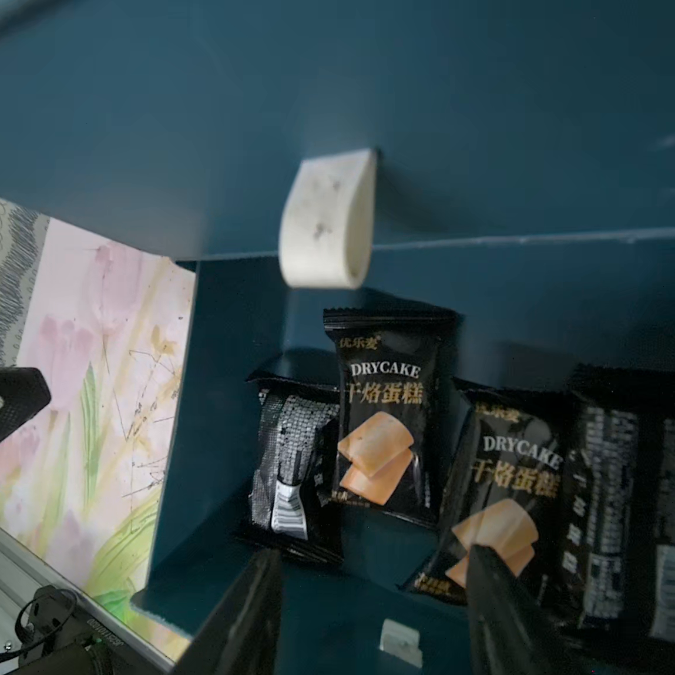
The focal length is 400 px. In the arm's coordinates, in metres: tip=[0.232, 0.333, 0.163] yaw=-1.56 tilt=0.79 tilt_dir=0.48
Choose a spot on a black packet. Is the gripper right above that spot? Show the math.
Black packet: at (388, 341)
Where the gripper would land: (436, 527)
Gap right in the image ≈ -0.013 m
Gap up in the image ≈ 0.065 m
Image right, in the arm's axes = (cos(yaw), sin(yaw)) = (cos(-1.56), sin(-1.56)) = (0.011, -1.000)
Image up, in the arm's axes = (-sin(yaw), cos(yaw)) = (1.000, 0.011)
Move = gap right · image right + gap up · image up = -0.013 · (0.011, -1.000) + 0.065 · (1.000, 0.011) = (0.065, 0.014) m
Goal = tip + move = (0.232, 0.333) + (0.065, 0.014) = (0.297, 0.347) m
Length of the move = √(0.065² + 0.014²) = 0.066 m
Lined up (within 0.02 m)? 0.066 ≥ 0.02, so no
